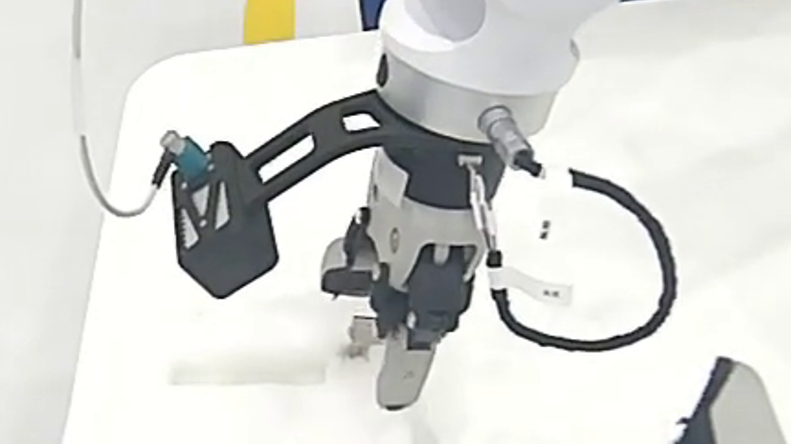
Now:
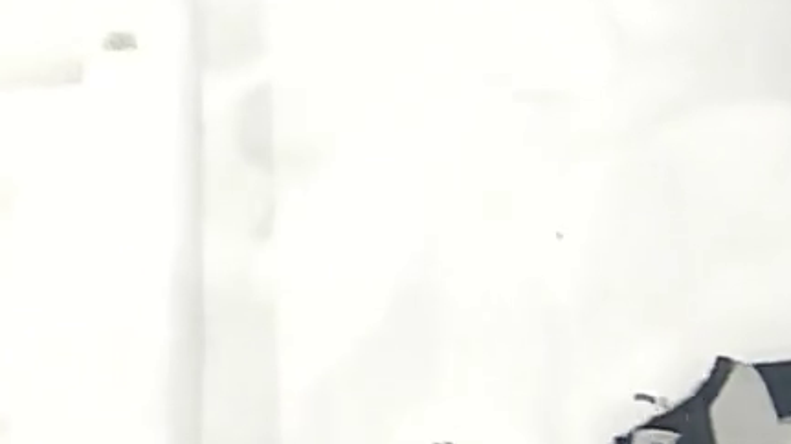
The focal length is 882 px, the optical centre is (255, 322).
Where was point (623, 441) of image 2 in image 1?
out of view
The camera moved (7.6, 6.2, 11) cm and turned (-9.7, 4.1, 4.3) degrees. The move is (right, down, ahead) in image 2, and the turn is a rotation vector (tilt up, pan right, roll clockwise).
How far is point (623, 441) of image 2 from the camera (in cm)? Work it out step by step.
In image 1: out of view, so can't triangulate
Depth by eye ≈ 32.9 cm
